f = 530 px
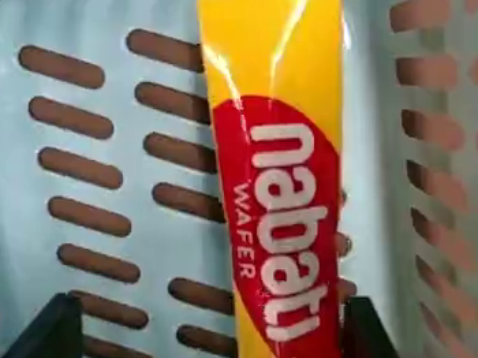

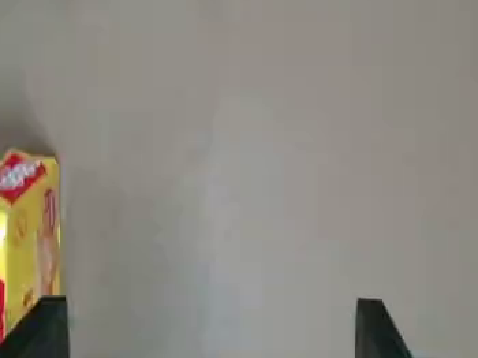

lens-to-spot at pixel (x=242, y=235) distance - 41.4cm
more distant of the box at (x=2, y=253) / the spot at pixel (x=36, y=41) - the spot at pixel (x=36, y=41)
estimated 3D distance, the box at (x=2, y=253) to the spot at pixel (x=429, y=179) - 30.8cm
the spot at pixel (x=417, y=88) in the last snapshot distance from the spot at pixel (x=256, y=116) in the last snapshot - 12.3cm
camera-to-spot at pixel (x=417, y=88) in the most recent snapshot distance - 38.9cm
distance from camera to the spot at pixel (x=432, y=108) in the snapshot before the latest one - 17.3cm
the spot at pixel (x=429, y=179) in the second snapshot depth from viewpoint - 41.6cm
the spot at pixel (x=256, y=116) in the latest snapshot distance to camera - 38.3cm
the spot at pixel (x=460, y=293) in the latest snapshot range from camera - 45.7cm
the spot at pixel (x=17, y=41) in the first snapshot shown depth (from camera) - 21.8cm
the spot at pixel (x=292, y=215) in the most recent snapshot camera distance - 41.3cm
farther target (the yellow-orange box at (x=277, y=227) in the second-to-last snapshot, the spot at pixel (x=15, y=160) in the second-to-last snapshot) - the spot at pixel (x=15, y=160) in the second-to-last snapshot
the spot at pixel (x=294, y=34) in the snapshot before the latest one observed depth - 13.1cm
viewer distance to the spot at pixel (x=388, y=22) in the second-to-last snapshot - 19.6cm
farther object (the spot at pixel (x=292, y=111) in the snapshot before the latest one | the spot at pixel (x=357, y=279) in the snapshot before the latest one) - the spot at pixel (x=357, y=279) in the snapshot before the latest one
